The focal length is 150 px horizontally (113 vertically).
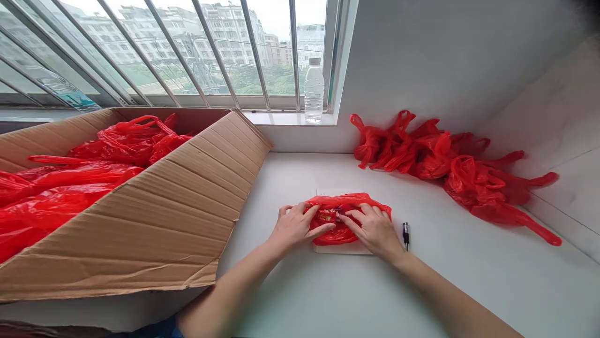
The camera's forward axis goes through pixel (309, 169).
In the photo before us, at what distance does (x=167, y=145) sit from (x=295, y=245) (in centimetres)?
47.9

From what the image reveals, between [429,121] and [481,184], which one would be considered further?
[429,121]

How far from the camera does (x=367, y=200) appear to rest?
342mm

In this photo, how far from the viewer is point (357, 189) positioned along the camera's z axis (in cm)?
57.0

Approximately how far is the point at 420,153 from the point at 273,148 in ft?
1.759

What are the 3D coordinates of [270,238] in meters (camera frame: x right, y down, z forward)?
(-0.075, 0.177, 0.285)

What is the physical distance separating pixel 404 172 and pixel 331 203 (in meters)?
0.307

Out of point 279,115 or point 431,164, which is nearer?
point 431,164

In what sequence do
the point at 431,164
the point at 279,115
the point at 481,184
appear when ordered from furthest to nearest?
the point at 279,115, the point at 431,164, the point at 481,184

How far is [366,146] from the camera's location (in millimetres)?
529

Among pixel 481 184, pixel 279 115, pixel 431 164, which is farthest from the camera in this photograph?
pixel 279 115

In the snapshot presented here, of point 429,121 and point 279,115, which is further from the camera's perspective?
point 279,115

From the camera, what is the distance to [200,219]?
257 mm

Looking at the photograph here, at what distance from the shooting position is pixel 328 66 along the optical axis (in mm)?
554

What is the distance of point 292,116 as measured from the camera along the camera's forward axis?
666mm

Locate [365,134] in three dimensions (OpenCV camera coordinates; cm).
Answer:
(19.1, -15.5, 50.5)

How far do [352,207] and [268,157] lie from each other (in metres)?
0.375

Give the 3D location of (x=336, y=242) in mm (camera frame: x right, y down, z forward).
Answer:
(57, 207, 313)

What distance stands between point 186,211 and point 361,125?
53.4cm

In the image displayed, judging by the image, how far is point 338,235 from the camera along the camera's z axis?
322 millimetres

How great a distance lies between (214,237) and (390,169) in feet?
1.774

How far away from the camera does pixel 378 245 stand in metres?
0.264

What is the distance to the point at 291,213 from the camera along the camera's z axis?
0.339 meters
